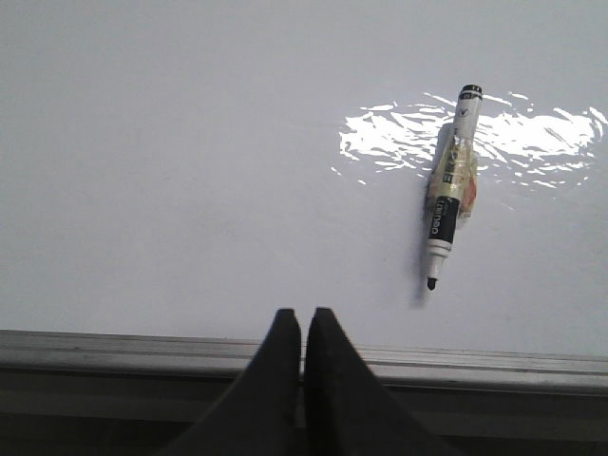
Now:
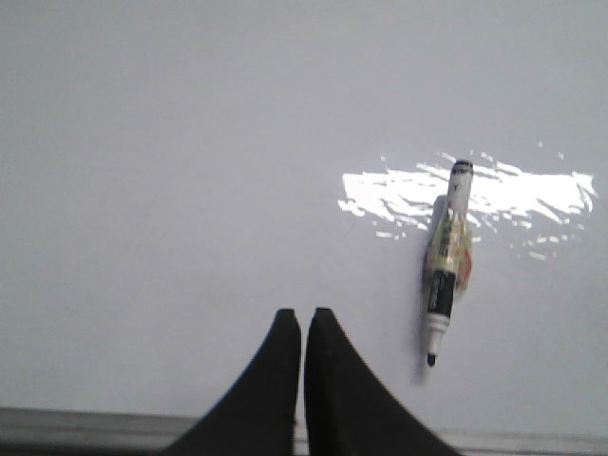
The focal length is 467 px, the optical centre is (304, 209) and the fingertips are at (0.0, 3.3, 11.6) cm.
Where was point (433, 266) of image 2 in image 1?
[437, 193]
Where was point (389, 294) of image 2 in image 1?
[389, 222]
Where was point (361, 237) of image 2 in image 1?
[361, 167]
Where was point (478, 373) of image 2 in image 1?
[478, 296]
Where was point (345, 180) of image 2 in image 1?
[345, 112]
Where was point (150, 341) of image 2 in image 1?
[147, 266]
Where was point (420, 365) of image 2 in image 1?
[420, 289]
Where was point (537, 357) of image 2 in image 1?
[539, 282]
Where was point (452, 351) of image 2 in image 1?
[453, 275]
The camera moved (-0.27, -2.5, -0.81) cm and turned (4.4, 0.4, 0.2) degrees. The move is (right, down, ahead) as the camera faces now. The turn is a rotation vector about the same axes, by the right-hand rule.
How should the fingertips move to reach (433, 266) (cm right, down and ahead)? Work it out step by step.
Match in image 1: (437, 193)
Lens distortion: small
Corrected for the turn = (437, 193) rotated by (-4.4, -0.4, -0.2) degrees = (434, 228)
Disparity in y = 228 - 266 = -38 px
Pixels from centre = 228 - 209 = 19 px
Depth = (focal length * move down - pixels from centre * move ahead) / disparity = (467 * (-2.5) - 19 * (-0.81)) / (-38) = (-1167.5 - (-15.39)) / (-38) = -1152.11 / (-38) = 30.3 cm
Right of the camera = (x - centre x) * depth / focal length = (433 - 304) * 30.3 / 467 = 8.4 cm
Down from the camera = (y - centre y) * depth / focal length = (266 - 209) * 30.3 / 467 = 3.7 cm
From the fingertips = (right, down, depth) - fingertips = (8.4, 3.7, 30.3) - (0.0, 3.3, 11.6) = (8.4, 0.4, 18.7) cm
Between the fingers? no
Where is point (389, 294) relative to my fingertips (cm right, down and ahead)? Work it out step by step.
Match in image 1: (389, 222)
Lens distortion: small
Corrected for the turn = (389, 222) rotated by (-4.4, -0.4, -0.2) degrees = (386, 258)
Disparity in y = 258 - 294 = -36 px
Pixels from centre = 258 - 209 = 49 px
Depth = (focal length * move down - pixels from centre * move ahead) / disparity = (467 * (-2.5) - 49 * (-0.81)) / (-36) = (-1167.5 - (-39.69)) / (-36) = -1127.81 / (-36) = 31.3 cm
Right of the camera = (x - centre x) * depth / focal length = (389 - 304) * 31.3 / 467 = 5.7 cm
Down from the camera = (y - centre y) * depth / focal length = (294 - 209) * 31.3 / 467 = 5.7 cm
From the fingertips = (right, down, depth) - fingertips = (5.7, 5.7, 31.3) - (0.0, 3.3, 11.6) = (5.7, 2.4, 19.7) cm
Between the fingers? no
